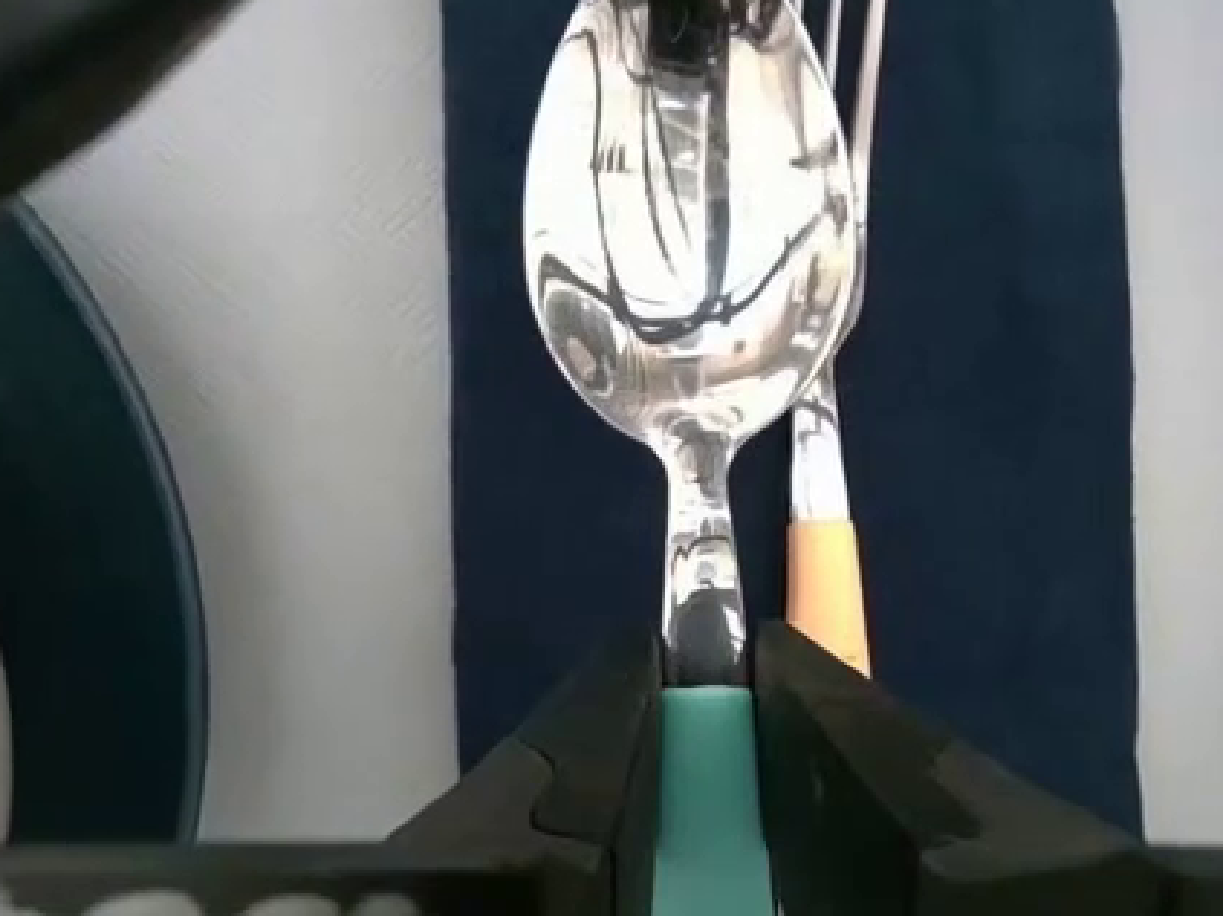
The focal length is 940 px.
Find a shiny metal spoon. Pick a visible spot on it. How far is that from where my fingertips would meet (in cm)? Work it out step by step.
Where the fingertips would meet: at (714, 667), depth ≈ 11.0 cm
Shiny metal spoon: at (689, 171), depth ≈ 11.2 cm
Ahead = object depth - fingertip depth = 11.2 - 11.0 = 0.2 cm
Right of the fingertips ≈ -0.3 cm
Down from the fingertips ≈ -5.9 cm
Total distance = sqrt(ahead^2 + right^2 + down^2) = sqrt(0.2^2 + (-0.3)^2 + (-5.9)^2) = 5.9 cm
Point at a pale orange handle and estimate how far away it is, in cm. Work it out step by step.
Pixel: (825, 538)
Opposite edges: (786, 602), (861, 595)
Apparent size = sqrt((861 - 786)^2 + (602 - 595)^2) = 75 px
Physical size ≈ 1.3 cm
Depth = focal length * physical size / apparent size = 940 * 1.3 / 75 = 16.3 cm
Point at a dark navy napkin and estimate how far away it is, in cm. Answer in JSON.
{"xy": [984, 362], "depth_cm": 16.5}
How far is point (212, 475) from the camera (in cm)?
15.5
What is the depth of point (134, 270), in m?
0.154
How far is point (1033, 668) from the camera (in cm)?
16.4
